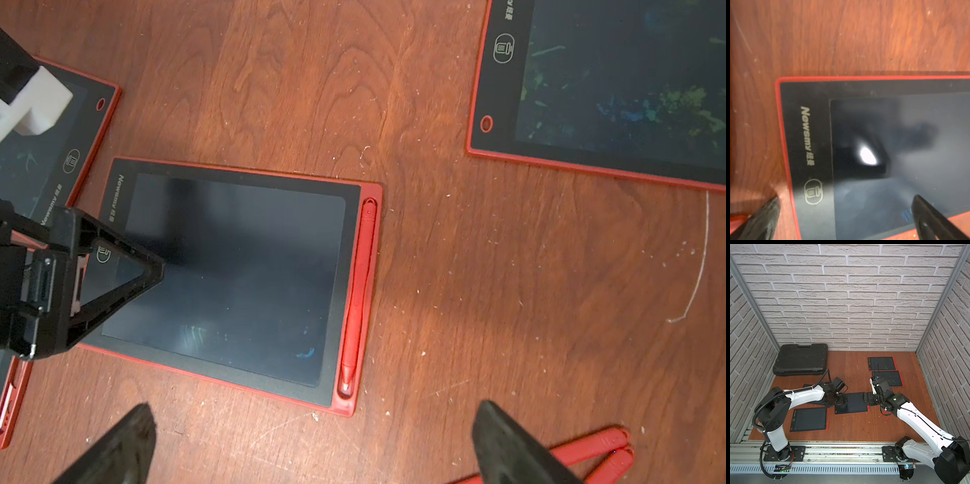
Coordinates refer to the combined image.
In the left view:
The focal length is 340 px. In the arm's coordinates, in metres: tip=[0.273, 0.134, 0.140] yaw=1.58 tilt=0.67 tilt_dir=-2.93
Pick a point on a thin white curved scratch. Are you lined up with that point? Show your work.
Thin white curved scratch: pixel (701, 269)
Spot straight below the gripper: (353, 357)
Gap right in the image ≈ 0.199 m
Gap up in the image ≈ 0.050 m
Image right, in the arm's axes = (cos(yaw), sin(yaw)) = (cos(1.58), sin(1.58)) = (-0.009, 1.000)
Image up, in the arm's axes = (-sin(yaw), cos(yaw)) = (-1.000, -0.009)
Move = gap right * image right + gap up * image up = 0.199 * (-0.009, 1.000) + 0.050 * (-1.000, -0.009) = (-0.052, 0.199) m
Target = tip + move = (0.273, 0.134) + (-0.052, 0.199) = (0.221, 0.333) m
Distance to move = sqrt((-0.052)^2 + 0.199^2) = 0.206 m
Lined up (within 0.02 m)? 0.206 >= 0.02, so no
